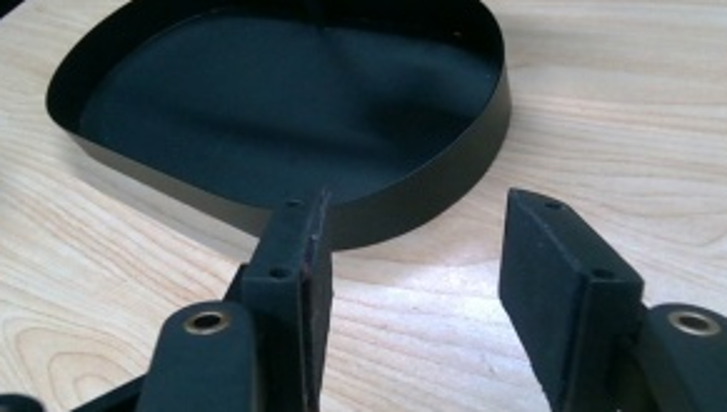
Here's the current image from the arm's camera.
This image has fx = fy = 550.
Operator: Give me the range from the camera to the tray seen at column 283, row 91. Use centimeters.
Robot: Depth: 30.7 cm.
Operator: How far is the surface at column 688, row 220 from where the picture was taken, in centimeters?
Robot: About 18.8 cm from the camera.
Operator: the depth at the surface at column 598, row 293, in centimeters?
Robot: The surface at column 598, row 293 sits about 7.1 cm away.
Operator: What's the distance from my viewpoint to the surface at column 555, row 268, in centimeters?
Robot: Depth: 8.0 cm.
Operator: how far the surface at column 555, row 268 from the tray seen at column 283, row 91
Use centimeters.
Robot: Roughly 24.9 cm in a straight line.
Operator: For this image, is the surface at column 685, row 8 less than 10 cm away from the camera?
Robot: nope
